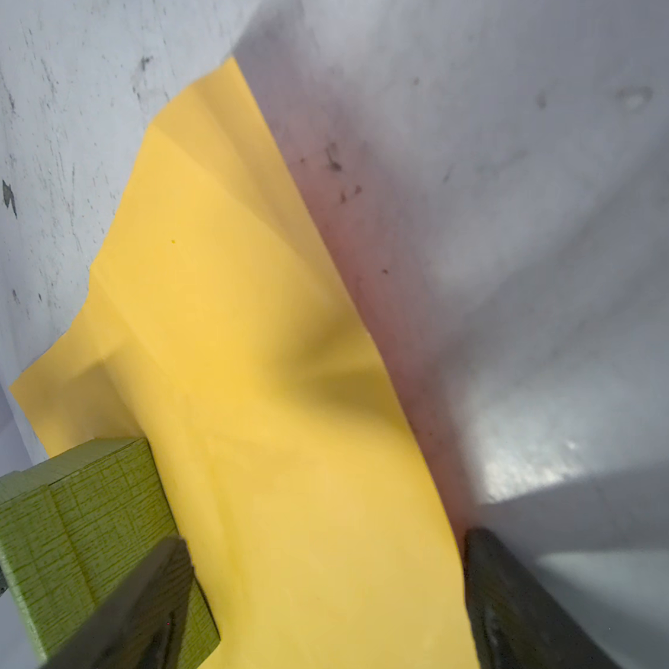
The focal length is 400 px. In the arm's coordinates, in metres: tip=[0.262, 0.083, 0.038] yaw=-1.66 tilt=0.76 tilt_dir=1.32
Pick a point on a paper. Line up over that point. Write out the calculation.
Paper: at (283, 380)
Going straight down, the gripper lands at: (384, 497)
Offset right in the image ≈ -0.029 m
Offset up in the image ≈ 0.029 m
Image right, in the arm's axes = (cos(yaw), sin(yaw)) = (cos(-1.66), sin(-1.66)) = (-0.089, -0.996)
Image up, in the arm's axes = (-sin(yaw), cos(yaw)) = (0.996, -0.089)
Move = offset right × image right + offset up × image up = -0.029 × (-0.089, -0.996) + 0.029 × (0.996, -0.089) = (0.031, 0.026) m
Goal = tip + move = (0.262, 0.083) + (0.031, 0.026) = (0.293, 0.109) m
Length of the move = √(0.031² + 0.026²) = 0.040 m
Already lined up (within 0.02 m)? 0.040 ≥ 0.02, so no
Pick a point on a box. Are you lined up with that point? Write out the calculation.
Box: at (68, 535)
Going straight down, the gripper lands at: (384, 497)
Offset right in the image ≈ -0.156 m
Offset up in the image ≈ -0.086 m
Image right, in the arm's axes = (cos(yaw), sin(yaw)) = (cos(-1.66), sin(-1.66)) = (-0.089, -0.996)
Image up, in the arm's axes = (-sin(yaw), cos(yaw)) = (0.996, -0.089)
Move = offset right × image right + offset up × image up = -0.156 × (-0.089, -0.996) + (-0.086) × (0.996, -0.089) = (-0.072, 0.163) m
Goal = tip + move = (0.262, 0.083) + (-0.072, 0.163) = (0.190, 0.246) m
Length of the move = √((-0.072)² + 0.163²) = 0.178 m
Lined up (within 0.02 m)? 0.178 ≥ 0.02, so no
